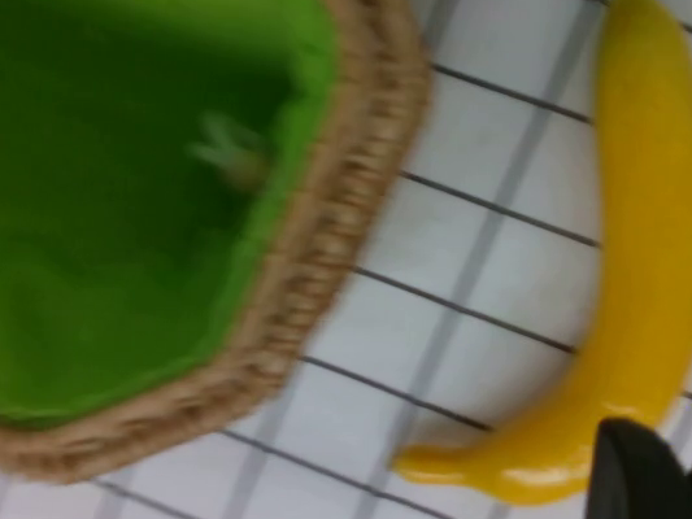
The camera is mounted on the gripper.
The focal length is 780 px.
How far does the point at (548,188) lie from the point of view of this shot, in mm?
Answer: 261 mm from the camera.
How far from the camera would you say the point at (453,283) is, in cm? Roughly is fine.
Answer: Approximately 27 cm.
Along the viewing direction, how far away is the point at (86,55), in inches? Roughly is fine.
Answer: Estimated at 10 in.
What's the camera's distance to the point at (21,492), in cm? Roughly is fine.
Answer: About 30 cm.
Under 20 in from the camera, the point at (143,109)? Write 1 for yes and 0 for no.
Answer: 1
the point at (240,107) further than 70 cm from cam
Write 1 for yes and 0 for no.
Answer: 0
